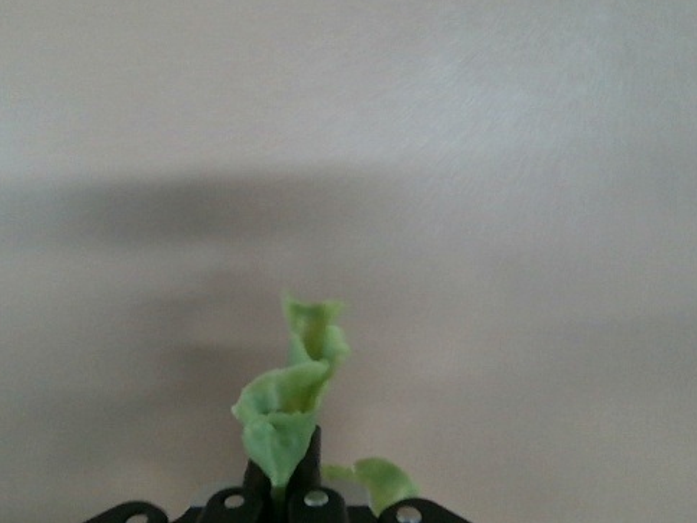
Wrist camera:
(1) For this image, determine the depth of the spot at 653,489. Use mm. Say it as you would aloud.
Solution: Two hundred seventy-three millimetres.
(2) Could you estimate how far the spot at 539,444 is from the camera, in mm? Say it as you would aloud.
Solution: Two hundred sixty-eight millimetres.
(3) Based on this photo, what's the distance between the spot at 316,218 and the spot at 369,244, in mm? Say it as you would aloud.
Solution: Twenty-six millimetres.
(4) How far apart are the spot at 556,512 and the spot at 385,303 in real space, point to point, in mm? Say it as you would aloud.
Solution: One hundred thirty-four millimetres.
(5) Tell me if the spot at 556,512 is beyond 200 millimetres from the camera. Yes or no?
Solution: Yes.
